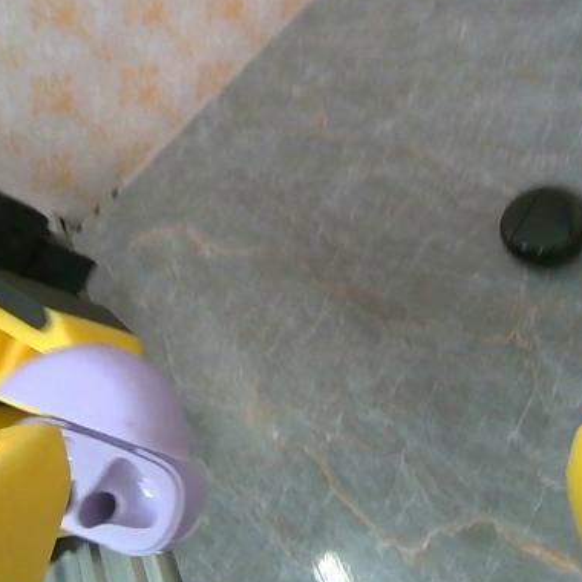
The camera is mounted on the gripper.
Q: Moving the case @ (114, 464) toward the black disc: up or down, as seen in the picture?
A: up
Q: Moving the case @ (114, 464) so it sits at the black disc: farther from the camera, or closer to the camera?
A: farther
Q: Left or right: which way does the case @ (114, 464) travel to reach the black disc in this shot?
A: right
